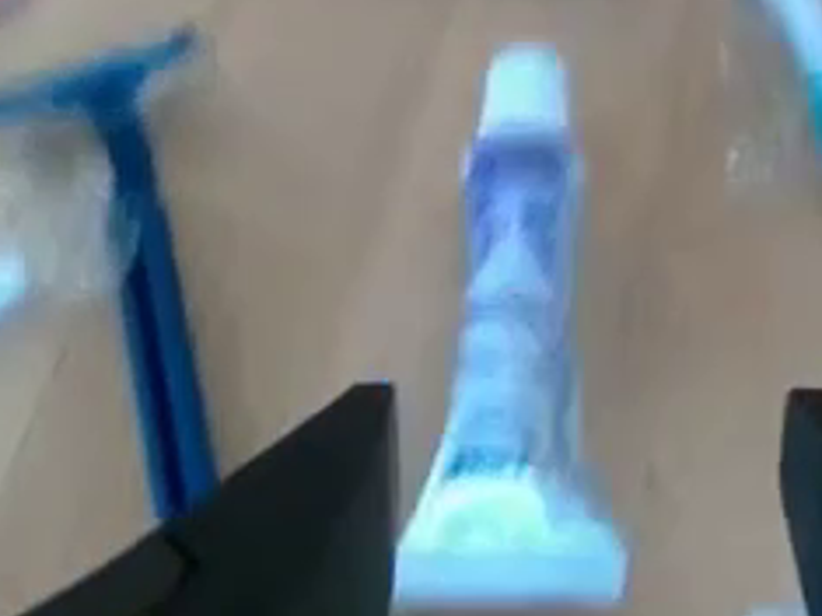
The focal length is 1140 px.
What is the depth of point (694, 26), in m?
0.234
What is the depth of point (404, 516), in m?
0.191
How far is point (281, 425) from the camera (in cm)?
19.8
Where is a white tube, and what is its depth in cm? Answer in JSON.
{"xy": [512, 544], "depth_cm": 17.3}
